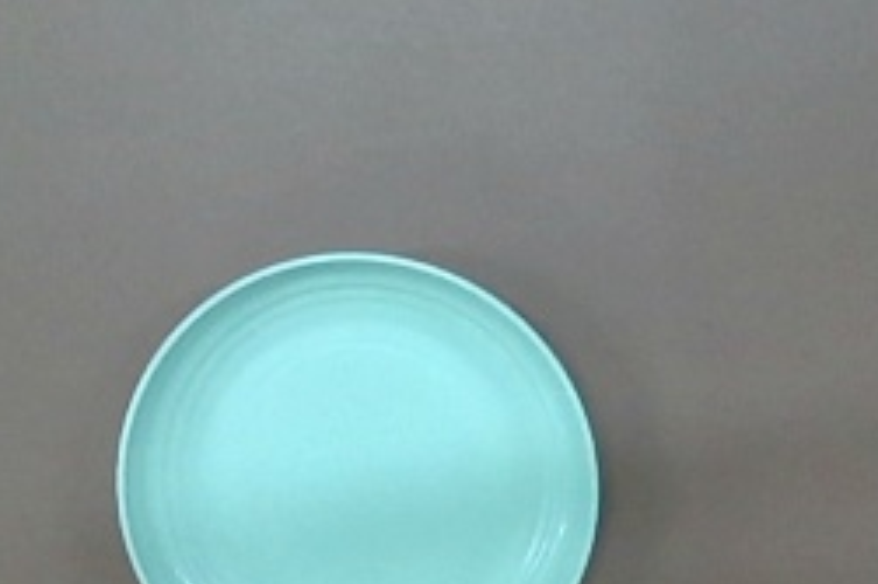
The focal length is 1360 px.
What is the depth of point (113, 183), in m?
0.560
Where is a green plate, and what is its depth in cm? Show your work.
Location: (358, 487)
Edges: (117, 487), (599, 487)
Apparent span = 599 − 117 = 482 px
True span ≈ 19.9 cm
Depth = focal length × true span ÷ apparent span = 1360 × 19.9 ÷ 482 = 56.1 cm
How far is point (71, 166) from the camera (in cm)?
55.8
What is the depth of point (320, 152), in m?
0.555
